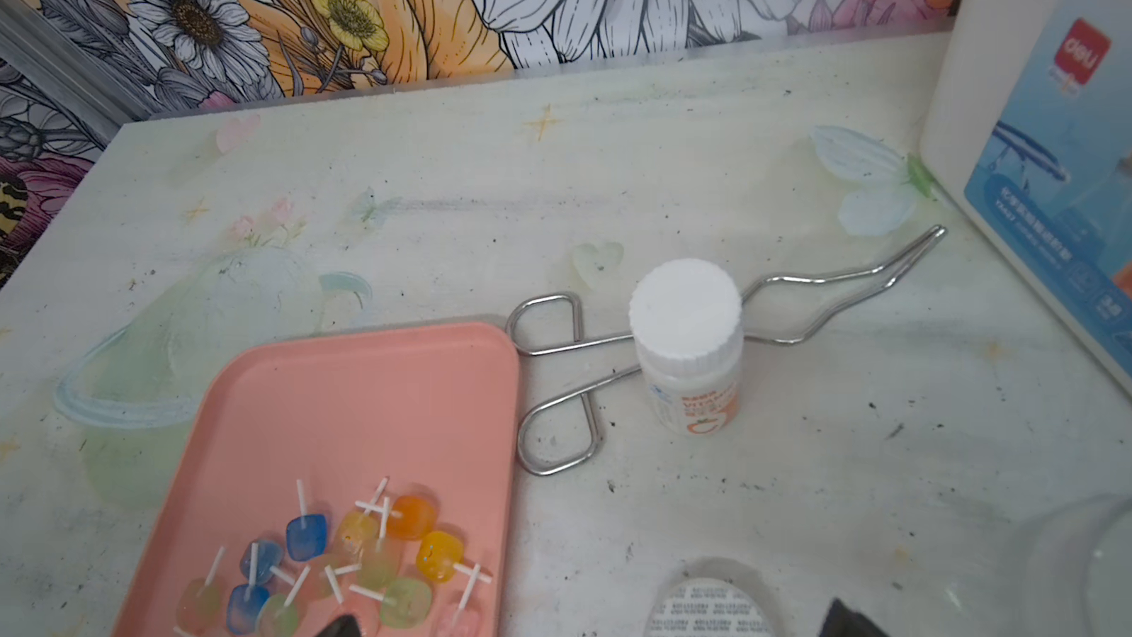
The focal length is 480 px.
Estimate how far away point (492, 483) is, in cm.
25.0
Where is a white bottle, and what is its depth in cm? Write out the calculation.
Location: (684, 300)
Endpoints: (636, 348), (742, 345)
Span in the image = sqrt((742 - 636)**2 + (348 - 345)**2) = 106 px
True span ~ 3.9 cm
Distance = focal length * true span / span in the image = 480 * 3.9 / 106 = 17.7 cm
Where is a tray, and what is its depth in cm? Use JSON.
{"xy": [353, 409], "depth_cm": 29.2}
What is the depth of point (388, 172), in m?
0.390
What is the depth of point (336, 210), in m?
0.385
